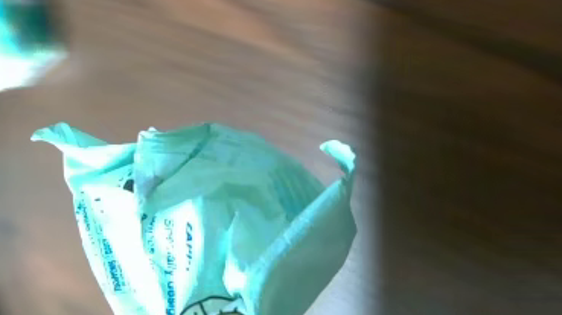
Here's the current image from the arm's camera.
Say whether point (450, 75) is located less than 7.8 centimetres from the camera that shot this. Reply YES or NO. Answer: NO
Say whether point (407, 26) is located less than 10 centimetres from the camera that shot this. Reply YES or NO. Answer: NO
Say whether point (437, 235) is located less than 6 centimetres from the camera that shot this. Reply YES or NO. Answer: NO
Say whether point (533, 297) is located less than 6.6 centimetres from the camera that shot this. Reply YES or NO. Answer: NO
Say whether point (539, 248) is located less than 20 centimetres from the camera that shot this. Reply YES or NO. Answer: YES
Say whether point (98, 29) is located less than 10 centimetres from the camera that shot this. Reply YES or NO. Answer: NO
